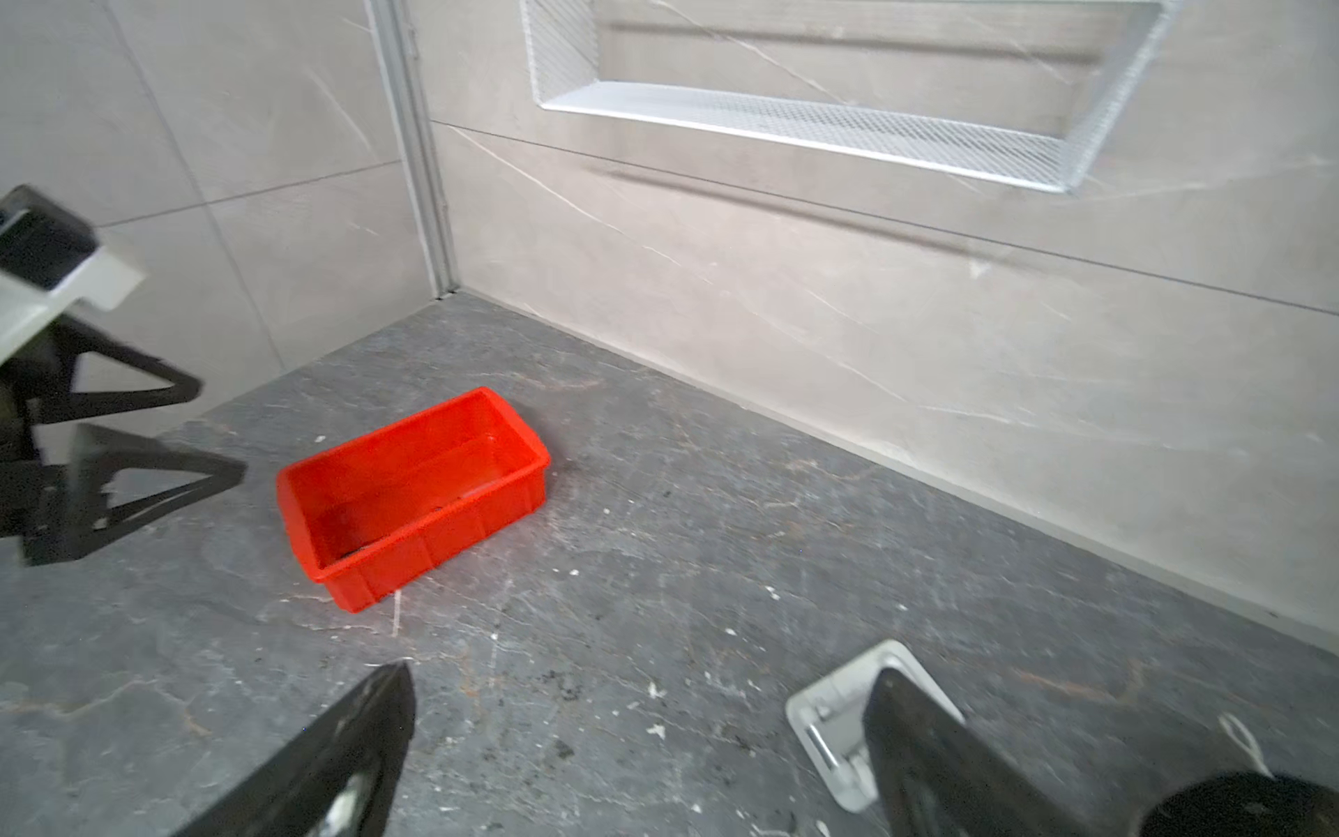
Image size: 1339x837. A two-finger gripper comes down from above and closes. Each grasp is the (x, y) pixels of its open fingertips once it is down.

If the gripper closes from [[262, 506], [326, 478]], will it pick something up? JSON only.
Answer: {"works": false, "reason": "finger_hits_object"}

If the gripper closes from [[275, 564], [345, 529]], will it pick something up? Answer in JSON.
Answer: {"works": true}

